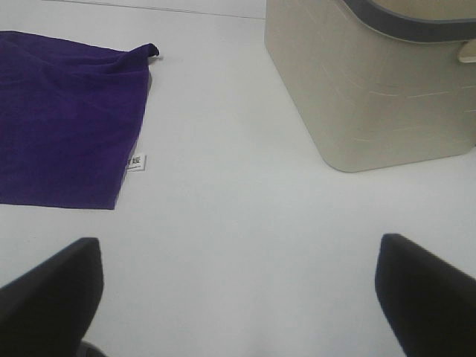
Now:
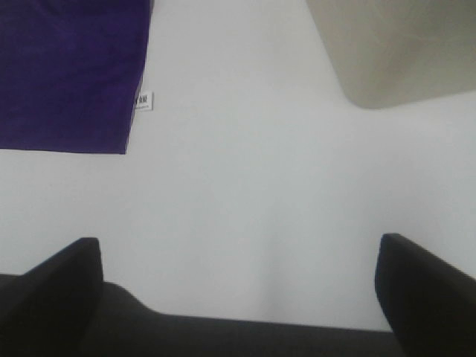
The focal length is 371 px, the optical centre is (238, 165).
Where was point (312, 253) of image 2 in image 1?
[303, 305]
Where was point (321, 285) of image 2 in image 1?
[315, 340]
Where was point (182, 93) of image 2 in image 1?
[173, 156]
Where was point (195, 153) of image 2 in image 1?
[183, 208]
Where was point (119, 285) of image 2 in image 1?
[95, 342]
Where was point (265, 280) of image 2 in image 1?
[254, 334]
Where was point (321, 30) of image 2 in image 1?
[299, 108]
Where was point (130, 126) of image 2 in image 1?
[121, 183]
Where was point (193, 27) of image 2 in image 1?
[185, 104]
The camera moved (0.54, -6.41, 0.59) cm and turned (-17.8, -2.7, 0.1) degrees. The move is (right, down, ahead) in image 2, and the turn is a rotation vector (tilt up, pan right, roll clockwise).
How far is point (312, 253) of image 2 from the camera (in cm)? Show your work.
Same point in image 1: (303, 305)
Lens distortion: small
Corrected for the turn = (303, 305) rotated by (17.8, 2.7, -0.1) degrees = (317, 184)
Parallax in y = 184 − 253 = -69 px
Pixels from centre = 184 − 165 = 19 px
Depth = (focal length × move down − pixels from centre × move ahead) ÷ parallax = (371 × (-6.41) − 19 × 0.59) ÷ (-69) = (-2378.11 − 11.21) ÷ (-69) = -2389.32 ÷ (-69) = 34.6 cm
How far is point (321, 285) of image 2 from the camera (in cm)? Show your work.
Same point in image 1: (315, 340)
Lens distortion: small
Corrected for the turn = (315, 340) rotated by (17.8, 2.7, -0.1) degrees = (326, 214)
Parallax in y = 214 − 285 = -71 px
Pixels from centre = 214 − 165 = 49 px
Depth = (focal length × move down − pixels from centre × move ahead) ÷ parallax = (371 × (-6.41) − 49 × 0.59) ÷ (-71) = (-2378.11 − 28.91) ÷ (-71) = -2407.02 ÷ (-71) = 33.9 cm
